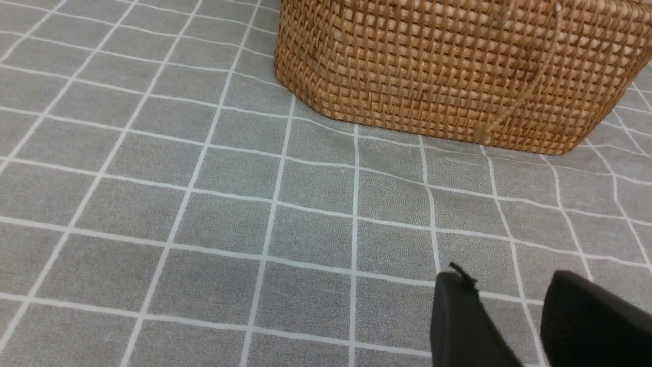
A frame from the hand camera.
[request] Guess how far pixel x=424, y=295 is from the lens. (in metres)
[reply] 0.237 m
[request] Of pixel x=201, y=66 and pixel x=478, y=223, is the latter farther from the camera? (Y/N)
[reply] N
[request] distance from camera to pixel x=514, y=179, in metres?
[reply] 0.318 m
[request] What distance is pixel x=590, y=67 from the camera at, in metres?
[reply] 0.295 m
